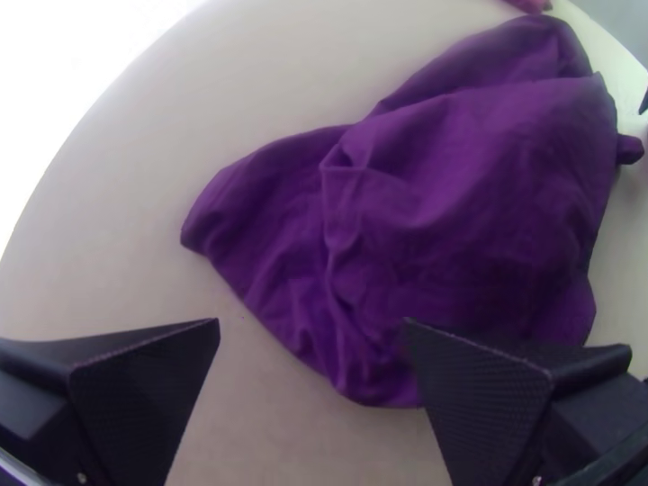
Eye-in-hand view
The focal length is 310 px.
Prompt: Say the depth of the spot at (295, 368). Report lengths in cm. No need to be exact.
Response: 20 cm or so.

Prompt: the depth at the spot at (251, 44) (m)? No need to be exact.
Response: It's about 0.28 m away.

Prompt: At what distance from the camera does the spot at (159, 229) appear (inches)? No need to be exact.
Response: Somewhere near 9 in.

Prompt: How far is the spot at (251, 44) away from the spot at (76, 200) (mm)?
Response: Around 253 mm.

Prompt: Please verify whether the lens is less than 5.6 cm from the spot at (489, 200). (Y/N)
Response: N

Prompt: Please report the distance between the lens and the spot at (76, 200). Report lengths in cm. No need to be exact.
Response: Its depth is about 25 cm.

